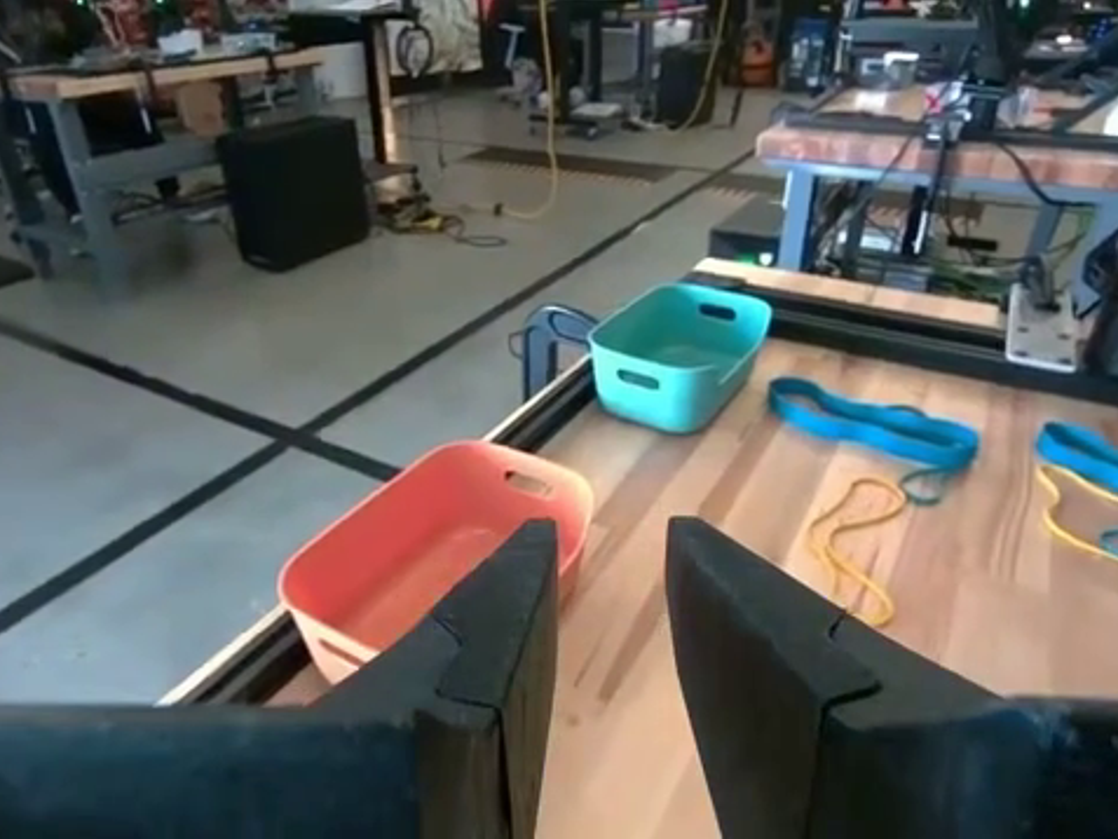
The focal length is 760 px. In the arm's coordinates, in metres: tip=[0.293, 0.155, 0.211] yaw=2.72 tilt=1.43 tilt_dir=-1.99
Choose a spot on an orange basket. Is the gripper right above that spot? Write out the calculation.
Orange basket: at (383, 565)
Going straight down, the gripper lands: below the image
Error right in the image ≈ -0.108 m
Error up in the image ≈ 0.236 m
Image right, in the arm's axes = (cos(yaw), sin(yaw)) = (cos(2.72), sin(2.72)) = (-0.912, 0.409)
Image up, in the arm's axes = (-sin(yaw), cos(yaw)) = (-0.409, -0.912)
Move = error right × image right + error up × image up = -0.108 × (-0.912, 0.409) + 0.236 × (-0.409, -0.912) = (0.002, -0.259) m
Target = tip + move = (0.293, 0.155) + (0.002, -0.259) = (0.295, -0.104) m
Distance to move = √(0.002² + (-0.259)²) = 0.259 m
Lined up (within 0.02 m)? 0.259 ≥ 0.02, so no
